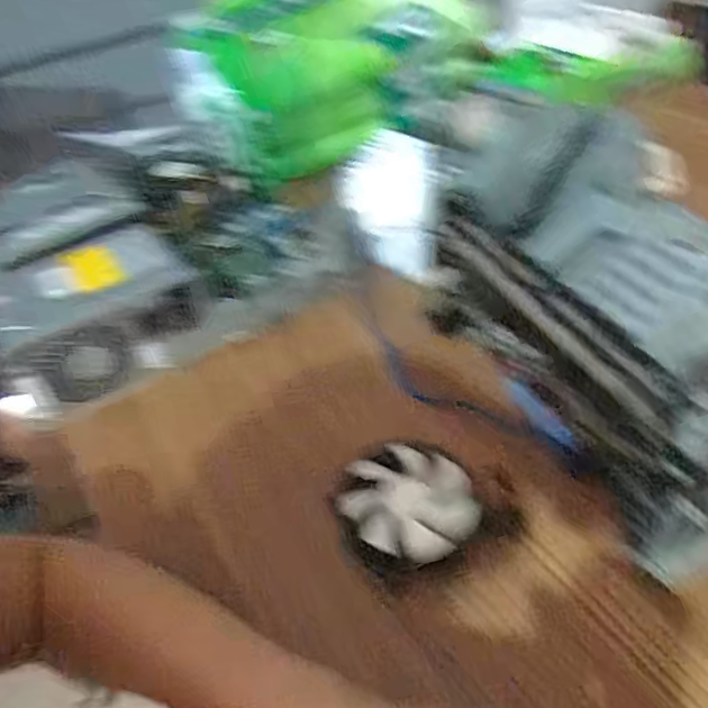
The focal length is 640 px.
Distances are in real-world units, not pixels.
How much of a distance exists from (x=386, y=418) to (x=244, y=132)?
1.556 ft

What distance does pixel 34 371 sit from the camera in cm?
50.1

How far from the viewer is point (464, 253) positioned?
479 mm

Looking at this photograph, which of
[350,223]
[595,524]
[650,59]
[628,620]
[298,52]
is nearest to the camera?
[628,620]

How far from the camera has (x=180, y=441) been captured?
20.45 inches

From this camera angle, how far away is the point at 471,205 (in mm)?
548

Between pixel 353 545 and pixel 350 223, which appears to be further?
pixel 350 223

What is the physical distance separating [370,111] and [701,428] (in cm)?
65.2

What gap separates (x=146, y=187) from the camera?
704mm

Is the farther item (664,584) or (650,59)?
(650,59)

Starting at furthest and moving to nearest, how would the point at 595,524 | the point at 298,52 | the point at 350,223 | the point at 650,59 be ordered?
the point at 650,59
the point at 298,52
the point at 350,223
the point at 595,524

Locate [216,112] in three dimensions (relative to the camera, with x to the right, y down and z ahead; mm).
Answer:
(-175, -307, 809)

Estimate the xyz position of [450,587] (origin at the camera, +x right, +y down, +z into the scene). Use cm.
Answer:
(6.0, 14.7, 40.0)

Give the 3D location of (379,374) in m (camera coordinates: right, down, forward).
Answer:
(0.022, 0.018, 0.546)

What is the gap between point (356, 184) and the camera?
2.642 feet

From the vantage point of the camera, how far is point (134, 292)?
527mm

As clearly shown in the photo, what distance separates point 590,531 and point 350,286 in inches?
12.51

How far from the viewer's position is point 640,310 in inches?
17.74

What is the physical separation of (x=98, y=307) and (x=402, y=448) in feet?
0.881

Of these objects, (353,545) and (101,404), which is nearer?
(353,545)

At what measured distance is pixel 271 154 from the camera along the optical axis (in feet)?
2.671

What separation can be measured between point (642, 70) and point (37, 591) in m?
1.117

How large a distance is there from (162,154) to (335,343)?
38.7 cm
